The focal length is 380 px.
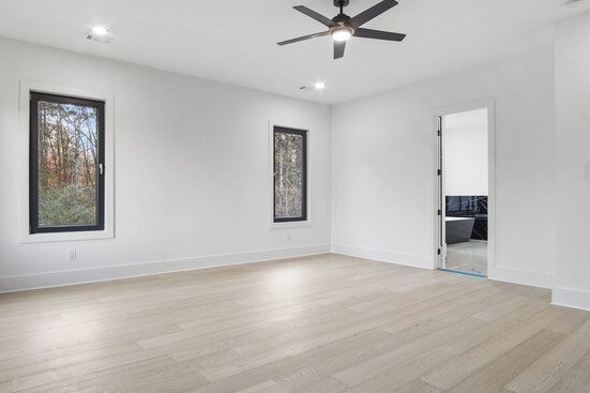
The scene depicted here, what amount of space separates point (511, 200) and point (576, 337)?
2126mm

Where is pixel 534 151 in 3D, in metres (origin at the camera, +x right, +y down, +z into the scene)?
(2.83, -0.53, 4.52)

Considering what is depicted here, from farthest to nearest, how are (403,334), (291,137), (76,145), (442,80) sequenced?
1. (291,137)
2. (442,80)
3. (76,145)
4. (403,334)

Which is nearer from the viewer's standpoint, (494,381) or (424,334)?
(494,381)

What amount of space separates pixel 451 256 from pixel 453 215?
10.8 ft

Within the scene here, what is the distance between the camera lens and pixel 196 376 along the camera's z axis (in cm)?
221

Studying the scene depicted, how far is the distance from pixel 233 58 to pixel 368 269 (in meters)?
3.45

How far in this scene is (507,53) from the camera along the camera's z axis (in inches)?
180

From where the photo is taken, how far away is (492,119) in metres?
4.88

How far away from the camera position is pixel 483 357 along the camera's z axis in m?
2.54

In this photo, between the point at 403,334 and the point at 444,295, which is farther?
the point at 444,295

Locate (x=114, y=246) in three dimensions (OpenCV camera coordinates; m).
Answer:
(-2.29, 0.64, 4.68)

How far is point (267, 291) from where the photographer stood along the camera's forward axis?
419 centimetres

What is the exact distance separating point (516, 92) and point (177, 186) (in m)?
4.52

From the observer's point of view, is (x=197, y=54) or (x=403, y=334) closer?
(x=403, y=334)

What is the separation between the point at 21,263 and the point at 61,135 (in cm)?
154

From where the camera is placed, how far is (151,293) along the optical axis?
13.3 ft

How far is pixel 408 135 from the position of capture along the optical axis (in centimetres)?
587

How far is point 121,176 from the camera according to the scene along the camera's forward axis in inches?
187

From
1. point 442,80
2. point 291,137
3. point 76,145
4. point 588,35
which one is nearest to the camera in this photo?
point 588,35

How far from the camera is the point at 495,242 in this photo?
191 inches

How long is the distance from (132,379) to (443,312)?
2.70m

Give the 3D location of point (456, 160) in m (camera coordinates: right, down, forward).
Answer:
(4.24, -0.96, 10.01)
